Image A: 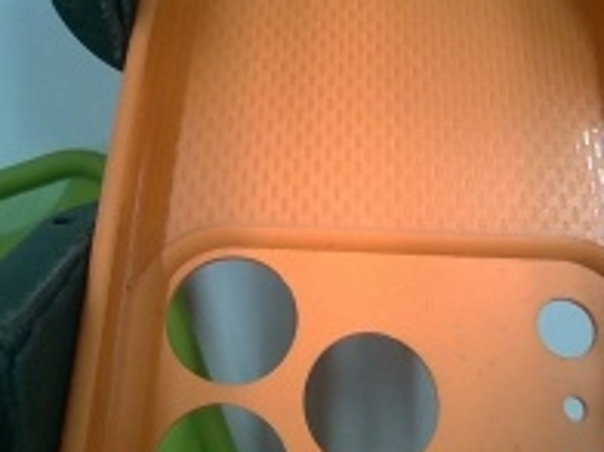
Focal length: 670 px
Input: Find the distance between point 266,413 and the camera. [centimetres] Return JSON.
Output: {"answer_cm": 7.5}
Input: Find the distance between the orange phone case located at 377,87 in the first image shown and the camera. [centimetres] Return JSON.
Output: {"answer_cm": 8.8}
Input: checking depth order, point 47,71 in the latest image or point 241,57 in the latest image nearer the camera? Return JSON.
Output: {"answer": "point 241,57 in the latest image"}
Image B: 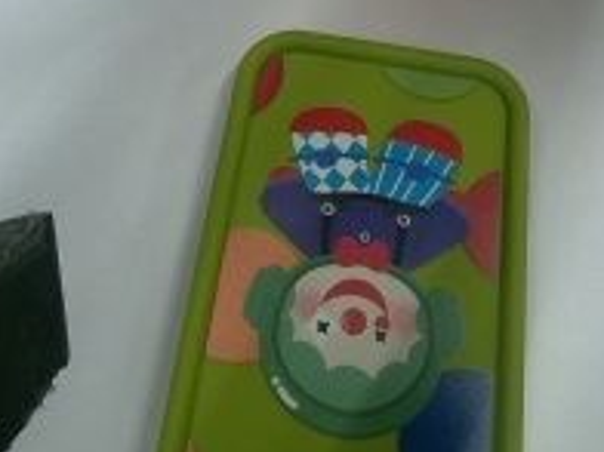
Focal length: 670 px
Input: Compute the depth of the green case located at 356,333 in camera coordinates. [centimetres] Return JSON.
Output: {"answer_cm": 14.8}
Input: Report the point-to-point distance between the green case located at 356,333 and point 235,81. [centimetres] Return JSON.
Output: {"answer_cm": 7.7}
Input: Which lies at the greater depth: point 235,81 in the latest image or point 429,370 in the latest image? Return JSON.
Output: {"answer": "point 235,81 in the latest image"}
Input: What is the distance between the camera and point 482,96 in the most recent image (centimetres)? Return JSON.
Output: {"answer_cm": 16.9}
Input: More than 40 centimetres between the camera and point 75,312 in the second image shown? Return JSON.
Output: {"answer": false}
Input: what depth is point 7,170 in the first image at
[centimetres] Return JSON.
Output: {"answer_cm": 14.4}
